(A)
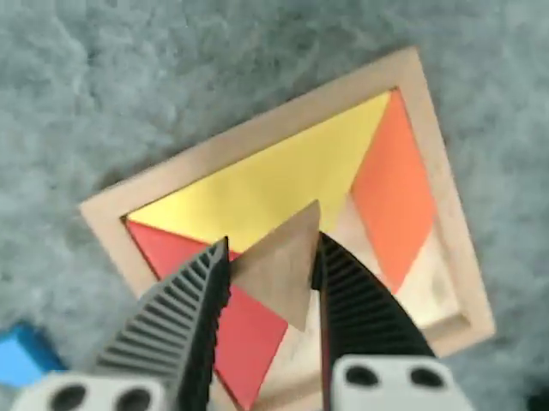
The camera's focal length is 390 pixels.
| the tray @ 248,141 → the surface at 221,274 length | 42 mm |
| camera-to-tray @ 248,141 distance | 122 mm |
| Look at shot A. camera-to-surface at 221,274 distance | 111 mm |
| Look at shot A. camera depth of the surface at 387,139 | 127 mm |
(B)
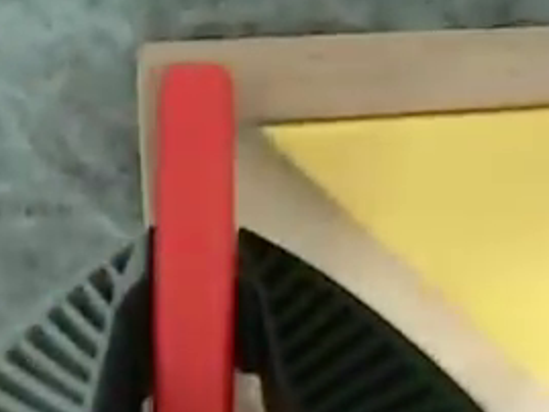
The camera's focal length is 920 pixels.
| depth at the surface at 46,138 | 128 mm |
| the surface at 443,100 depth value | 127 mm |
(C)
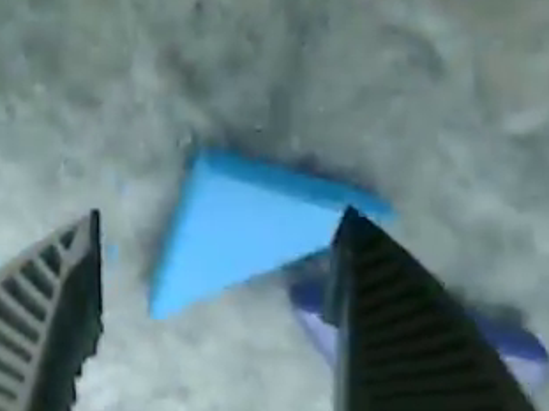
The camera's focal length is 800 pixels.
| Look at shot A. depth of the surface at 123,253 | 133 mm |
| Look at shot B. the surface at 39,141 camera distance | 129 mm |
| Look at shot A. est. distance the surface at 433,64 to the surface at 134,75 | 97 mm |
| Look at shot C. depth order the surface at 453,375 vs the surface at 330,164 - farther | the surface at 330,164 |
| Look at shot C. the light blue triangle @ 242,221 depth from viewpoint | 141 mm |
